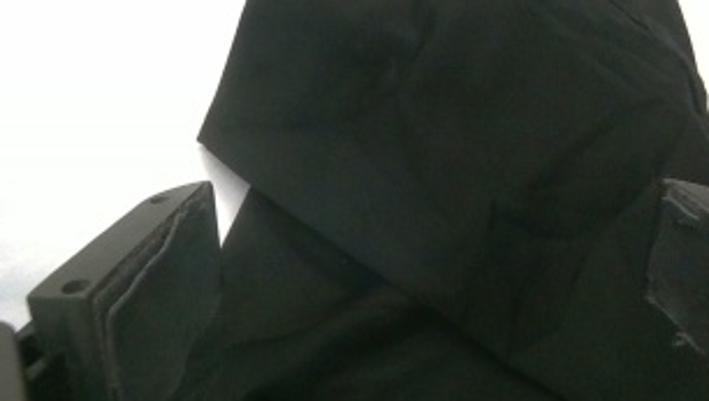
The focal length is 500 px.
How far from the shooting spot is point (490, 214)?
4.15 inches

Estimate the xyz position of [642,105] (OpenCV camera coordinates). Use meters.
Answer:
(0.080, -0.026, 0.134)

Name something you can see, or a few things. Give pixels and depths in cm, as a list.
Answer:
- folded cloth [448,128]: 11.3 cm

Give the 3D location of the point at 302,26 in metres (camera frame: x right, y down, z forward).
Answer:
(-0.014, -0.047, 0.135)

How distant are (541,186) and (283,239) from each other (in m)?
0.065

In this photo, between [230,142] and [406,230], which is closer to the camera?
[406,230]

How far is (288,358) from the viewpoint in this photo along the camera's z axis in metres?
0.109

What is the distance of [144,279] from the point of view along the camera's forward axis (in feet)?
0.235

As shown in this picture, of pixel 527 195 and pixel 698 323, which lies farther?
pixel 527 195

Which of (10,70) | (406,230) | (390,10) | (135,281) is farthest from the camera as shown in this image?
(10,70)

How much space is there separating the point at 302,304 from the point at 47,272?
8.3 centimetres

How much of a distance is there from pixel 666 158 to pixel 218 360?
122 millimetres

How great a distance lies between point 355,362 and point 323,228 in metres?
0.031

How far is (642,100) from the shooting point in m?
0.135

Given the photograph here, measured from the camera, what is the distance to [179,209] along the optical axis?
0.268ft

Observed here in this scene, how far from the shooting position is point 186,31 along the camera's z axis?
204mm

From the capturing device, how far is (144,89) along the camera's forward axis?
0.186 metres

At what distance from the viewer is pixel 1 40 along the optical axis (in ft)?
0.625
